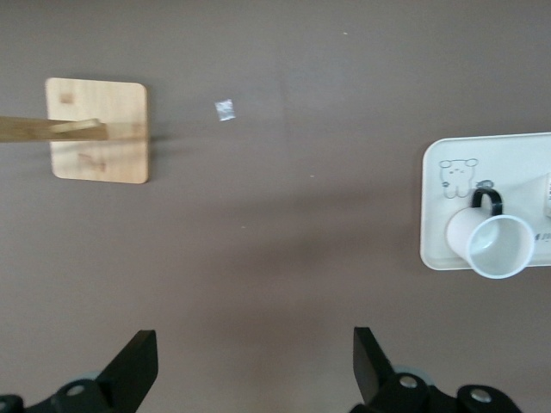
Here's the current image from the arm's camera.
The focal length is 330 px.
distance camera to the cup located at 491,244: 0.56 m
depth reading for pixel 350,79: 0.51 m
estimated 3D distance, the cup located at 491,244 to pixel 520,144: 0.17 m
